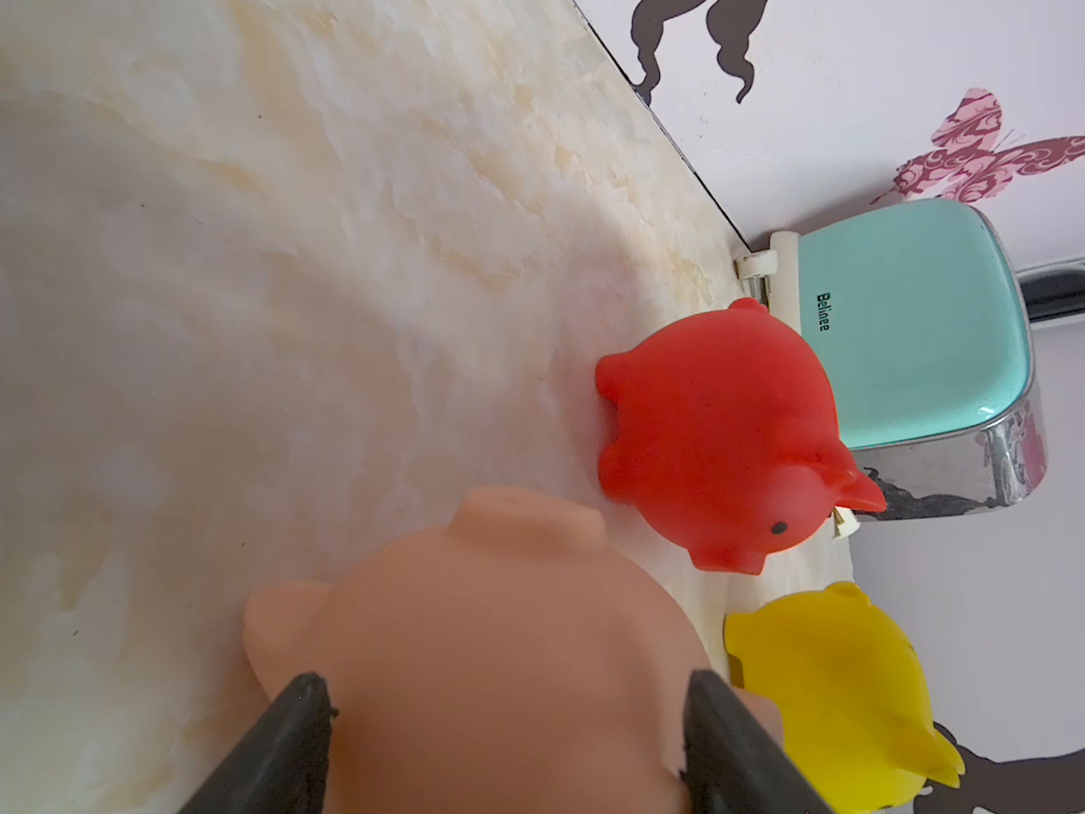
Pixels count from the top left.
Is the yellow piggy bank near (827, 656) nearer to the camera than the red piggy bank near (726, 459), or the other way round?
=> the red piggy bank
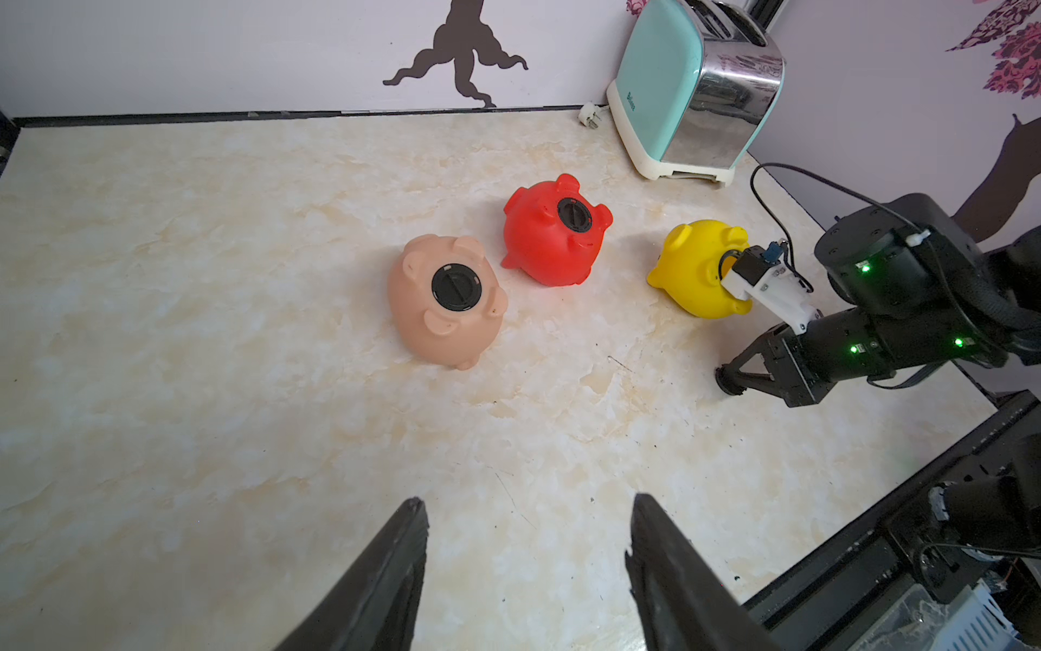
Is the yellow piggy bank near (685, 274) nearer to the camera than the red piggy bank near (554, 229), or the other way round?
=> the red piggy bank
